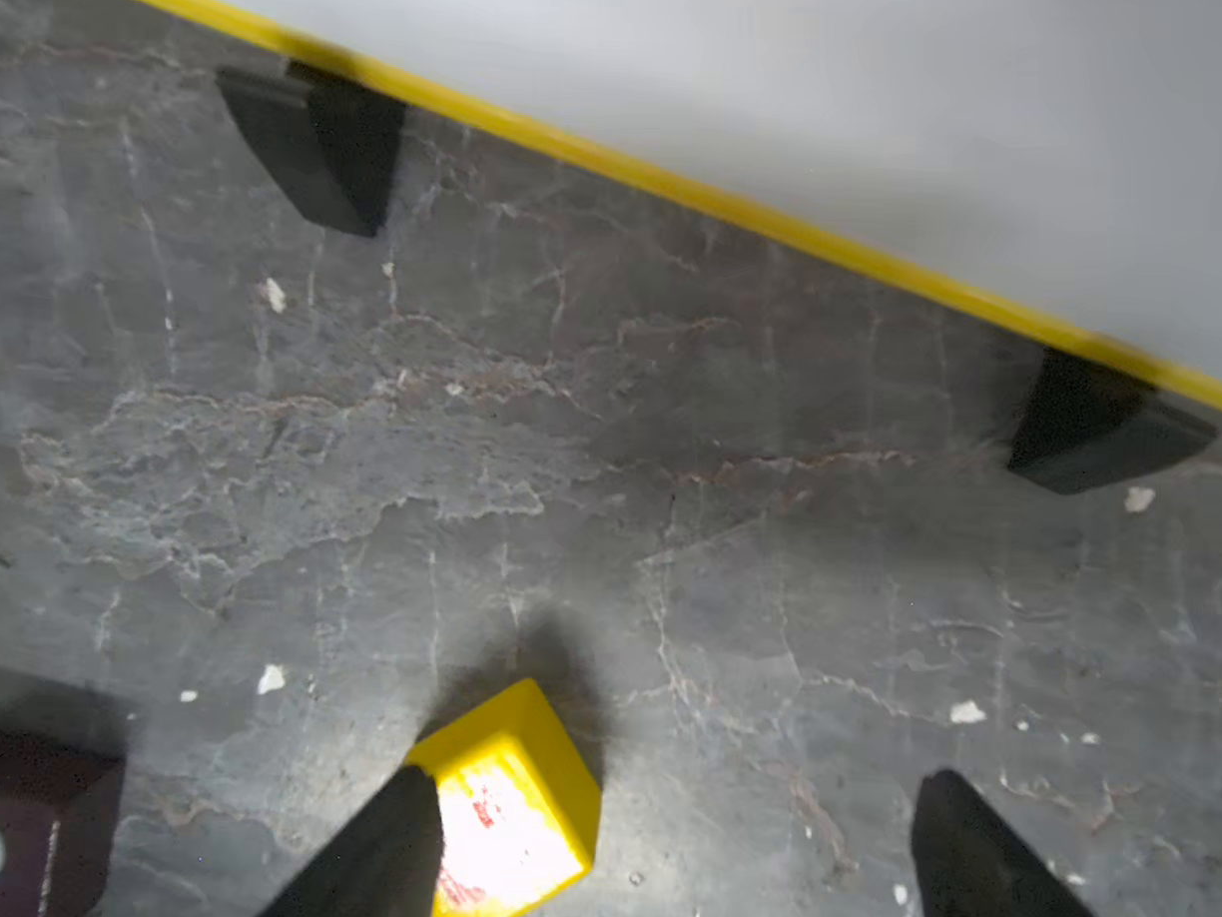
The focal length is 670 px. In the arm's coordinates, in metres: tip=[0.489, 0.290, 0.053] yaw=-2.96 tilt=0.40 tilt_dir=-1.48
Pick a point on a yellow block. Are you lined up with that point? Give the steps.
Yellow block: at (520, 803)
Spot straight below the gripper: (687, 675)
Gap right in the image ≈ -0.029 m
Gap up in the image ≈ -0.013 m
Image right, in the arm's axes = (cos(yaw), sin(yaw)) = (cos(-2.96), sin(-2.96)) = (-0.984, -0.181)
Image up, in the arm's axes = (-sin(yaw), cos(yaw)) = (0.181, -0.984)
Move = gap right × image right + gap up × image up = -0.029 × (-0.984, -0.181) + (-0.013) × (0.181, -0.984) = (0.026, 0.018) m
Goal = tip + move = (0.489, 0.290) + (0.026, 0.018) = (0.515, 0.308) m
Length of the move = √(0.026² + 0.018²) = 0.032 m
Lined up (within 0.02 m)? 0.032 ≥ 0.02, so no
